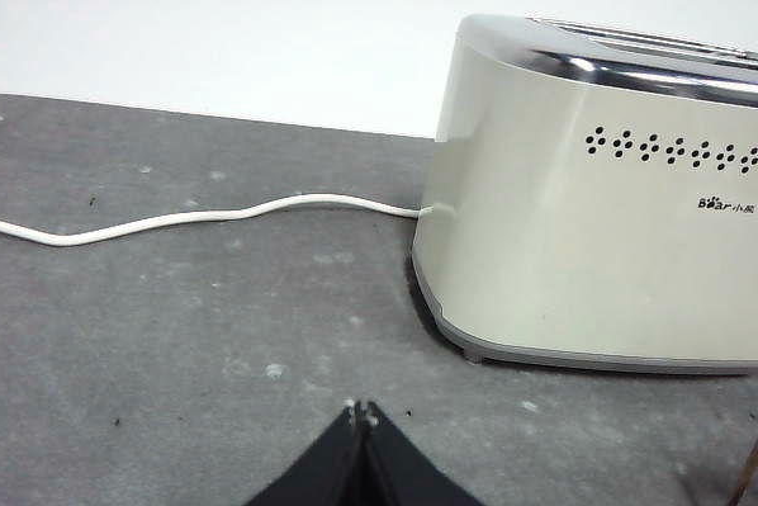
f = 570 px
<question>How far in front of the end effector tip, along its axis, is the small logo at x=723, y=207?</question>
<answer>About 7.0 in, forward only.</answer>
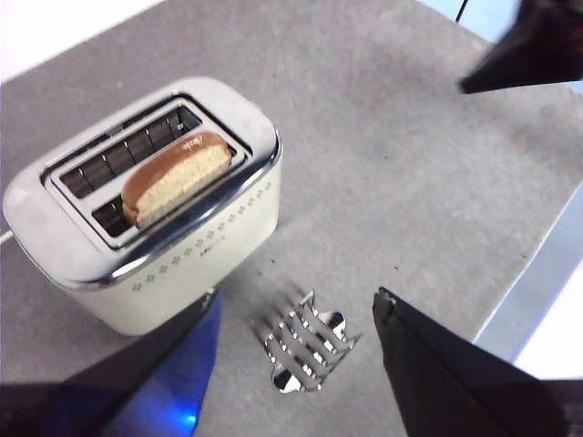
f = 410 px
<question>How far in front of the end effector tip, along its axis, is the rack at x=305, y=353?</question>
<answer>About 11.5 in, forward only.</answer>
